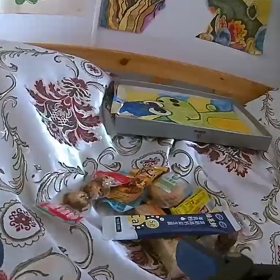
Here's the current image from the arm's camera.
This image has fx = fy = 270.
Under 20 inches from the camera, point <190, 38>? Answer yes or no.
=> No
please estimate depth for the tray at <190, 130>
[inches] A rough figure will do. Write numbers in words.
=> Twenty-one inches
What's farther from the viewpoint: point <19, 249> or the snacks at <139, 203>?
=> The snacks at <139, 203>
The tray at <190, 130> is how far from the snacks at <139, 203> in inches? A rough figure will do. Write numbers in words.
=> Eight inches
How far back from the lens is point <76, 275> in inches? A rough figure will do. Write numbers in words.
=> Nine inches
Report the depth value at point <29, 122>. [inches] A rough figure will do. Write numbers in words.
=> Sixteen inches
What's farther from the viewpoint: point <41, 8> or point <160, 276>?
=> Point <41, 8>
